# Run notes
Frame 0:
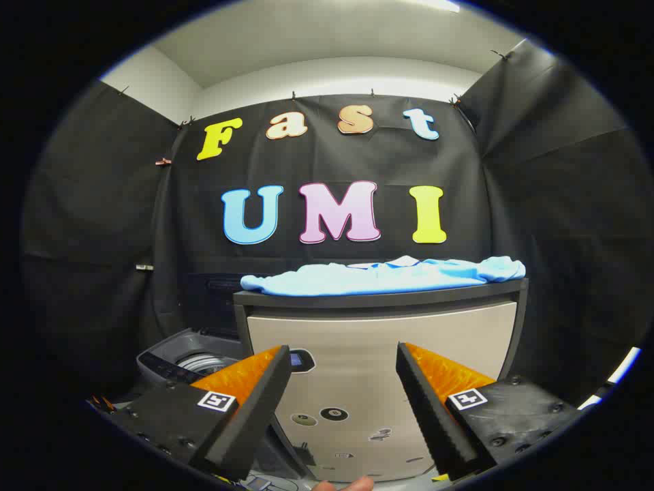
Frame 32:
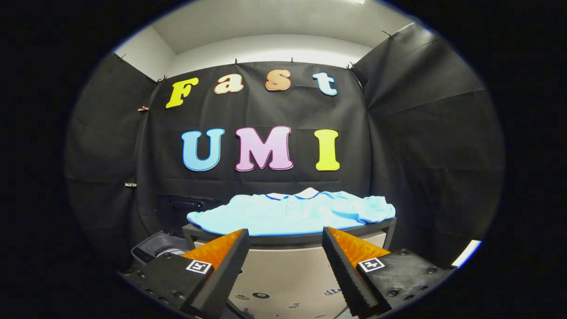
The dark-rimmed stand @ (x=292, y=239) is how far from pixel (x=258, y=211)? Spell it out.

Thirteen centimetres

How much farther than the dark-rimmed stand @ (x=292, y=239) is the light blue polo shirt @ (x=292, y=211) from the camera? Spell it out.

Ten centimetres

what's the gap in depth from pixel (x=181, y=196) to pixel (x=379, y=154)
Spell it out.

Thirty-seven centimetres

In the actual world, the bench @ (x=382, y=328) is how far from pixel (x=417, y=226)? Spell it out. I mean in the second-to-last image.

Eighty-one centimetres

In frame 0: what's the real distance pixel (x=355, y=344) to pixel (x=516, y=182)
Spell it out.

One hundred four centimetres

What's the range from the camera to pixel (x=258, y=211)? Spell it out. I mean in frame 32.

Thirty-one centimetres

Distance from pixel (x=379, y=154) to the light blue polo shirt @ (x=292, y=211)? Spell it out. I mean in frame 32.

Eighty-nine centimetres

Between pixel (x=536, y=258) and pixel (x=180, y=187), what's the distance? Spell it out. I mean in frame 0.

One hundred eighty-four centimetres

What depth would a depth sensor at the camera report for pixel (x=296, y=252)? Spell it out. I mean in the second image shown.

Twenty-one centimetres

